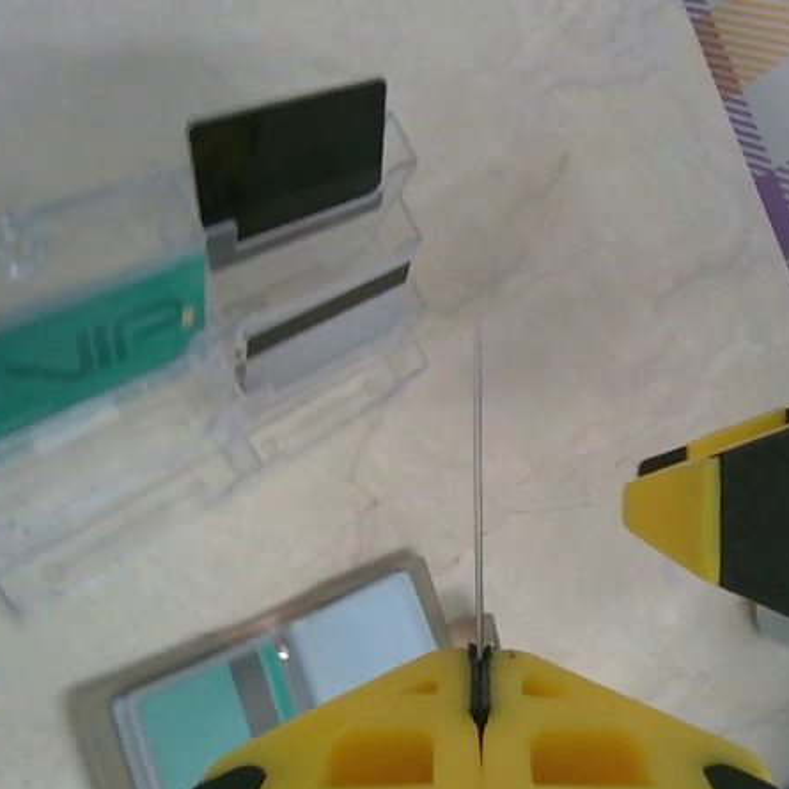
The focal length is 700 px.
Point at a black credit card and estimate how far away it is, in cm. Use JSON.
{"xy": [277, 164], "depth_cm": 25.0}
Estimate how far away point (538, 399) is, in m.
0.423
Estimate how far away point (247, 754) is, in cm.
6.4
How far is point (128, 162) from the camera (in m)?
0.314
